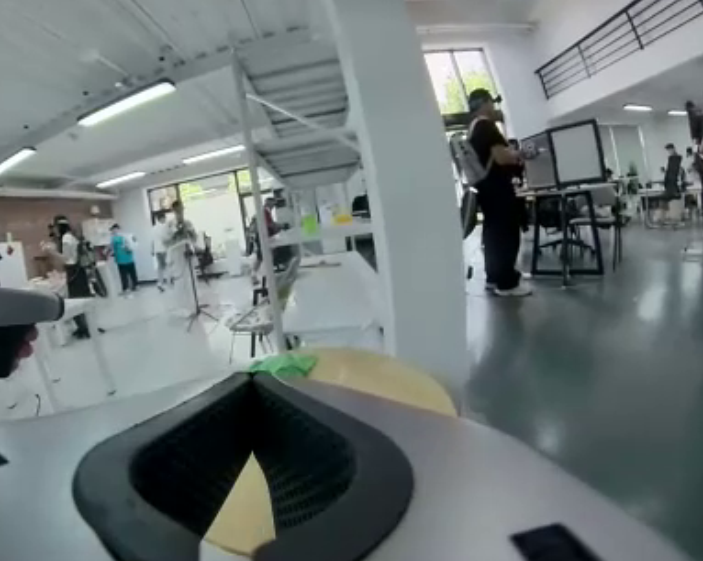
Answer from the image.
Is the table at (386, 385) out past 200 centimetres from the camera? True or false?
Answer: false
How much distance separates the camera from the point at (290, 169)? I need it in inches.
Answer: about 69.8 inches
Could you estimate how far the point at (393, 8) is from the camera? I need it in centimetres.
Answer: about 74.6 centimetres
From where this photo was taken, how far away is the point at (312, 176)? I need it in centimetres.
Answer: about 228.0 centimetres
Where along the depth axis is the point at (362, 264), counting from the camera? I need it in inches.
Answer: about 97.7 inches
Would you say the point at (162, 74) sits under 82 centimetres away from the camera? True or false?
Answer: false
